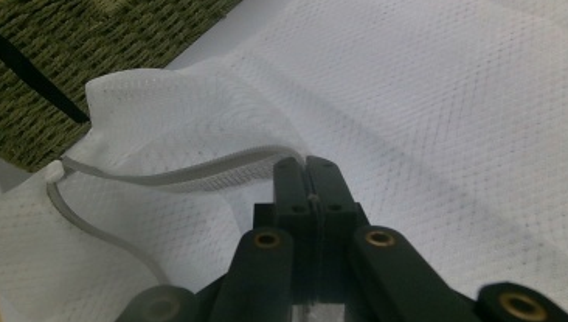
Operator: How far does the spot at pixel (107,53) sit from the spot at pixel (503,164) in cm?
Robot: 31.9
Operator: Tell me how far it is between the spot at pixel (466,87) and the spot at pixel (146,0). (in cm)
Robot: 27.0
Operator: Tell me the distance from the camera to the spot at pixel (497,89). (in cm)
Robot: 23.1
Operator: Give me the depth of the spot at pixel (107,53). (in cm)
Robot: 29.5
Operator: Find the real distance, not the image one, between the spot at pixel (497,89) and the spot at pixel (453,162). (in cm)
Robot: 6.3
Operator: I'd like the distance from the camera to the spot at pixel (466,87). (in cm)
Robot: 23.7
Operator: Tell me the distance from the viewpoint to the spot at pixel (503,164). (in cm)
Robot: 20.7
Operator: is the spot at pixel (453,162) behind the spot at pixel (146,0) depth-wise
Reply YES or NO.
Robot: NO
